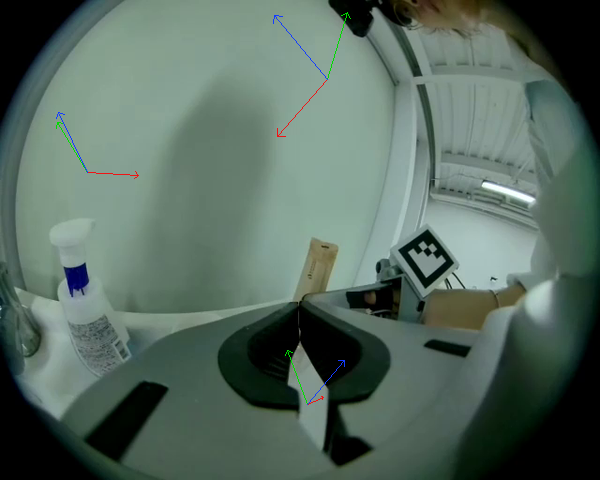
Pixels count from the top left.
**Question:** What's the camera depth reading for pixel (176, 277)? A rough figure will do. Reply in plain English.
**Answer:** Around 10 in.

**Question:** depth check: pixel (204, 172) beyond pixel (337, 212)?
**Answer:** no

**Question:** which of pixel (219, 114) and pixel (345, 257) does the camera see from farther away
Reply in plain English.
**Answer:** I'd go with pixel (345, 257).

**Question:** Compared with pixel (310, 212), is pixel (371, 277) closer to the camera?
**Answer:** no

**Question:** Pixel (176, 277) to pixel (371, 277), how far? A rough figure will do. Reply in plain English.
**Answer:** approx 39 in

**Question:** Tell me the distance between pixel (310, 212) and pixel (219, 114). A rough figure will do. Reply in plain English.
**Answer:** Somewhere around 15 in.

